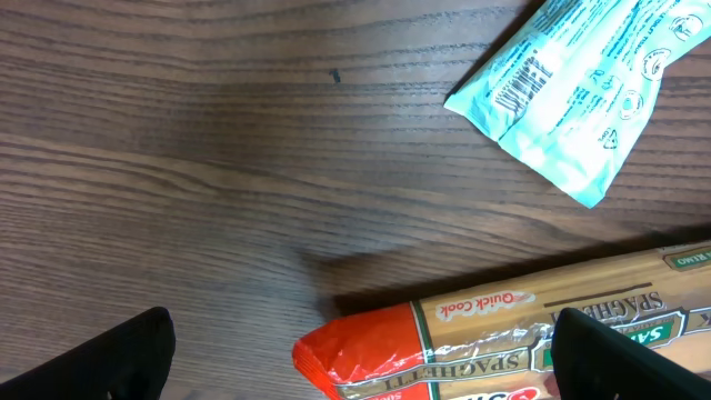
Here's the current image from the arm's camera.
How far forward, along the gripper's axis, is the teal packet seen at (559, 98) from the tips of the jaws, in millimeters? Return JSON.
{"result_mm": 94}
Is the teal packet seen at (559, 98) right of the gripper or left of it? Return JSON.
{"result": "right"}
